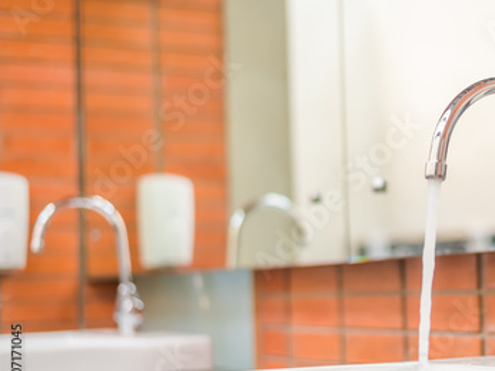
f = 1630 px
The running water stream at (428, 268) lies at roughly 1.72 m from the camera.
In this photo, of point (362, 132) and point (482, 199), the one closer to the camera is point (482, 199).
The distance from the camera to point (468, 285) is 2.06 m.
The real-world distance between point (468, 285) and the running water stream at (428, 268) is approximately 0.35 m.
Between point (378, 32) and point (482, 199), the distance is 0.38 m.
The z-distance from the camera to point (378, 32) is 2.27 m.
